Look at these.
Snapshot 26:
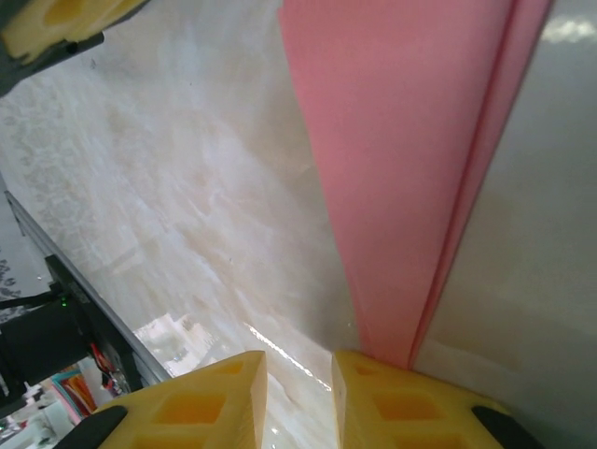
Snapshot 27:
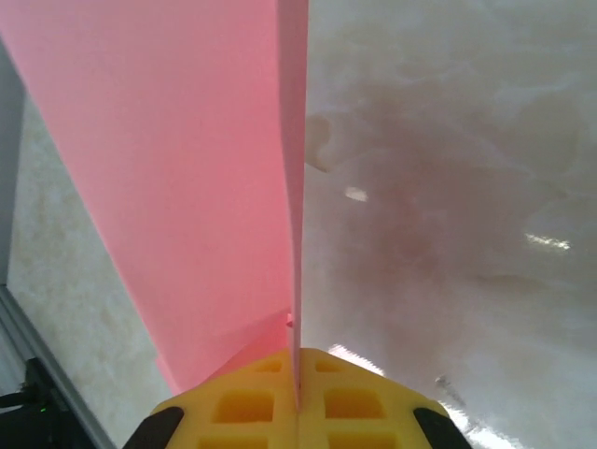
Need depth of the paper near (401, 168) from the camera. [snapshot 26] ~61 millimetres
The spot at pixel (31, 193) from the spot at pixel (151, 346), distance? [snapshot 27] ~331 millimetres
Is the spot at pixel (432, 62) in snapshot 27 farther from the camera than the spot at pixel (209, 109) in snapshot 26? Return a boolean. true
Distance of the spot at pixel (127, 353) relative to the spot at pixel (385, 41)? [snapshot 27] ~293 millimetres
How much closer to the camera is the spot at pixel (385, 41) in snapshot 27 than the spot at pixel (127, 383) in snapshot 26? 132 millimetres
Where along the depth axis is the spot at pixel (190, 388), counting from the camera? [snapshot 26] ~70 millimetres
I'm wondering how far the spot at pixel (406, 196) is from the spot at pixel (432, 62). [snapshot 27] ~54 millimetres
